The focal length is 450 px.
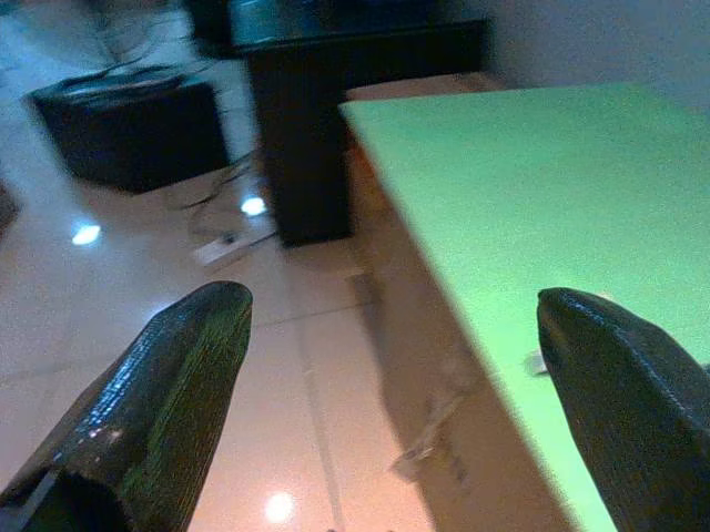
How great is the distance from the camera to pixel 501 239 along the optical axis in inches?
14.98

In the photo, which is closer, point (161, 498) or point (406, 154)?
point (161, 498)

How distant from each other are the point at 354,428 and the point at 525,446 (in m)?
0.60

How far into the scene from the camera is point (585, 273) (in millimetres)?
352

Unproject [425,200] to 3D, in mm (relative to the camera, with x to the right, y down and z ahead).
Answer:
(63, -65, 422)

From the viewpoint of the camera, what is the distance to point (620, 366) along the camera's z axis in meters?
0.07

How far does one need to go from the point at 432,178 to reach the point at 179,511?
416mm

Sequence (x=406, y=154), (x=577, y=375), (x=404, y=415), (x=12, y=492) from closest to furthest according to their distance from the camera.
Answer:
(x=12, y=492)
(x=577, y=375)
(x=406, y=154)
(x=404, y=415)

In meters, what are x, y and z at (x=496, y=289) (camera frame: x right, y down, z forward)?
(0.103, 0.015, 0.335)

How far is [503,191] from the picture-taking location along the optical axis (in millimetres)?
437

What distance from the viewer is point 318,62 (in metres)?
0.87

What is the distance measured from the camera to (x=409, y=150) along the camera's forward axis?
0.49 m

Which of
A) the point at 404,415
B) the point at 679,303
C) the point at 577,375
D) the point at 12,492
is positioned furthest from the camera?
the point at 404,415

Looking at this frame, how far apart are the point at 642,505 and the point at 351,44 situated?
929mm

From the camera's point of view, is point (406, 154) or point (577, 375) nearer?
point (577, 375)

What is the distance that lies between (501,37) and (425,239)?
72.6 cm

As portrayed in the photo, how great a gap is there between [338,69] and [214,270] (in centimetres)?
55.5

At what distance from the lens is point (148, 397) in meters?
0.06

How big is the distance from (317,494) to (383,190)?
0.54m

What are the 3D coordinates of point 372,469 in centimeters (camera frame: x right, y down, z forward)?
(2.3, 34.1, 76.4)

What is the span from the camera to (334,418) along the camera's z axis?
0.83 m

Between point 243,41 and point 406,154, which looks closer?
point 406,154

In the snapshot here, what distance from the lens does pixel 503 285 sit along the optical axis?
339 mm
